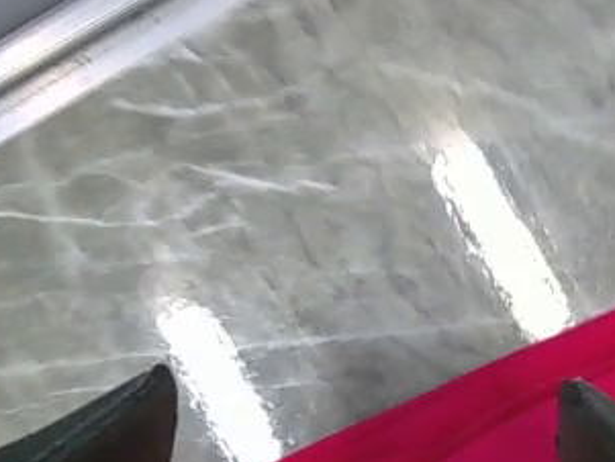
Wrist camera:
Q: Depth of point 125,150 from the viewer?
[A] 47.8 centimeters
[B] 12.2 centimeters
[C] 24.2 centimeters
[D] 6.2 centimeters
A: [C] 24.2 centimeters
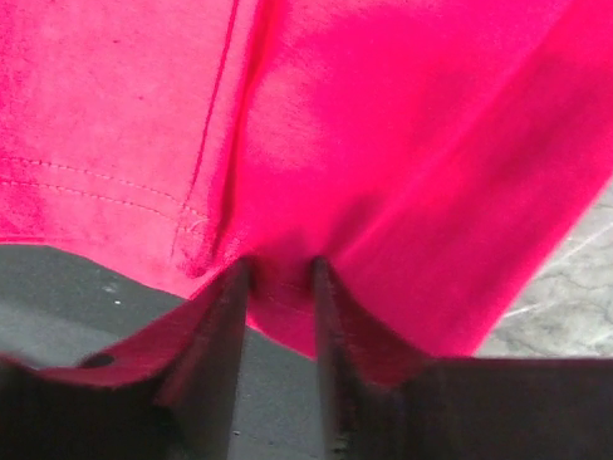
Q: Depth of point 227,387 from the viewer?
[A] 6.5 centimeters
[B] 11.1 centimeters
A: [B] 11.1 centimeters
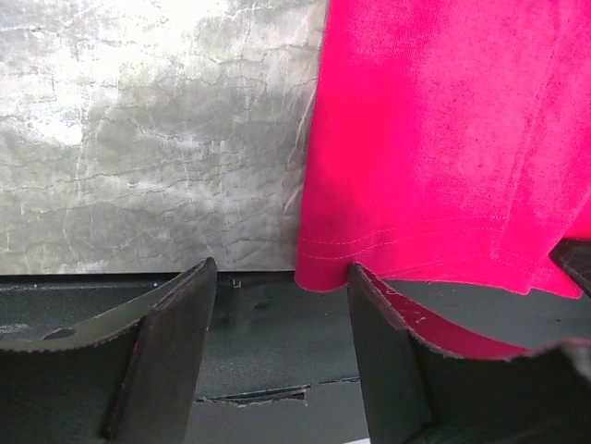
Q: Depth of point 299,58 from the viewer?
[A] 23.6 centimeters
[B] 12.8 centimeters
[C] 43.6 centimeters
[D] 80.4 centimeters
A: [B] 12.8 centimeters
